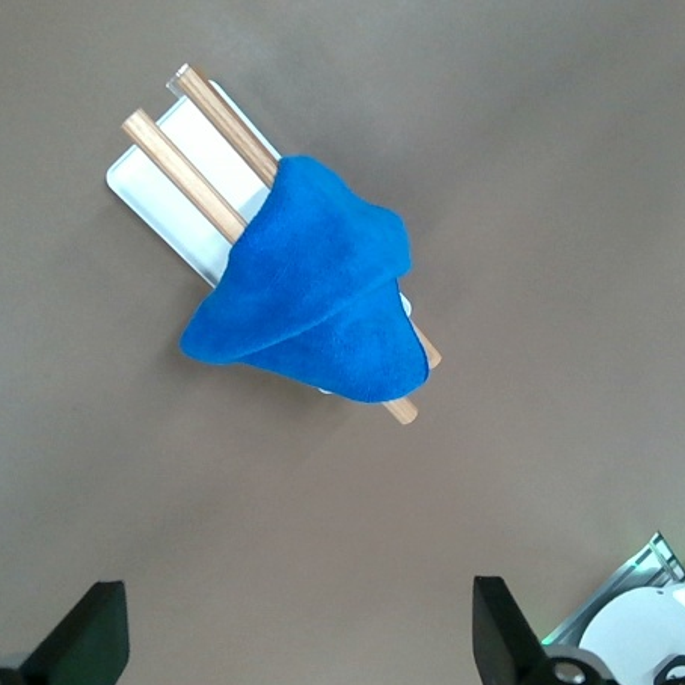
The distance from the fingertips to the blue towel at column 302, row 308 is 0.188 m.
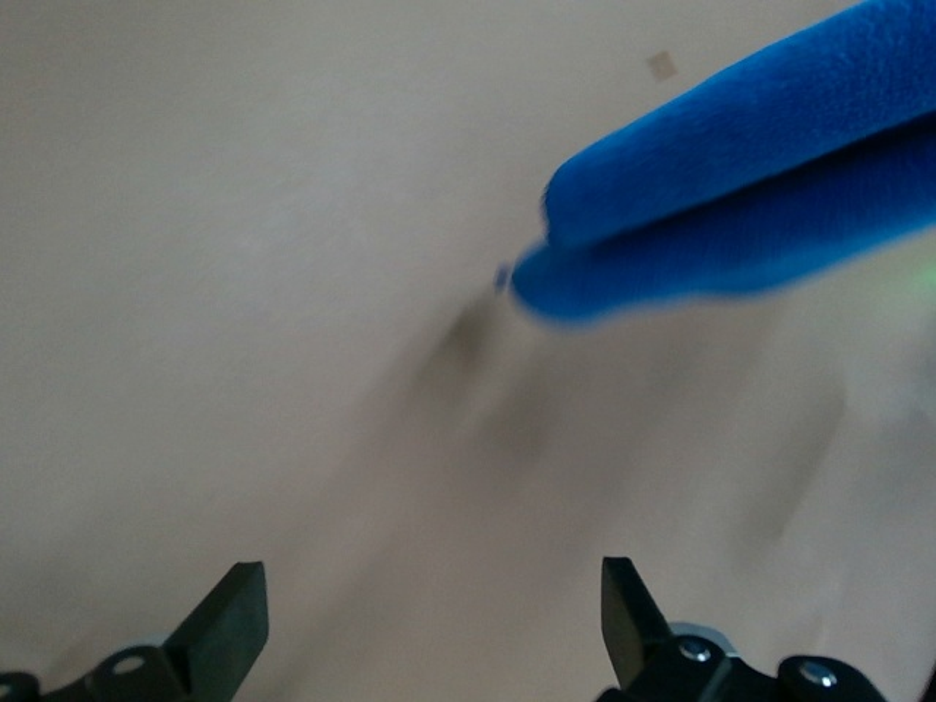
The distance from the fingertips to the blue towel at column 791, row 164 is 0.175 m.
